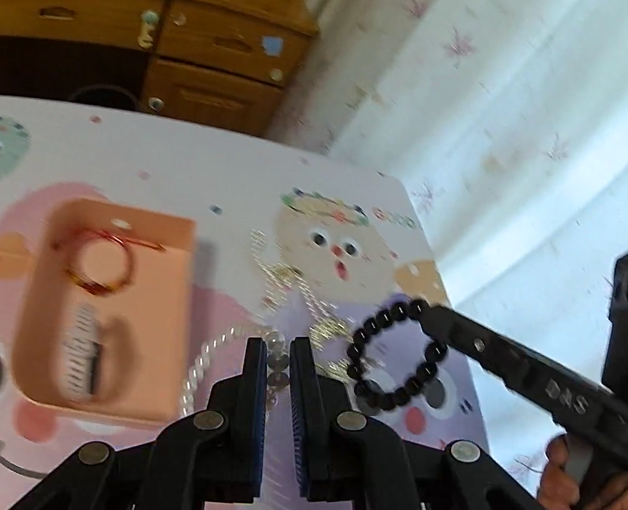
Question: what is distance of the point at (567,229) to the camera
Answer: 0.347 m.

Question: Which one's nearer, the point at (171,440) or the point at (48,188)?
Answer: The point at (171,440).

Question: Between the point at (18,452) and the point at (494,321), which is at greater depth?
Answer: The point at (494,321).

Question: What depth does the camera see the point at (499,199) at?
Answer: 0.451 m.

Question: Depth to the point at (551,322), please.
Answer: 0.360 m.

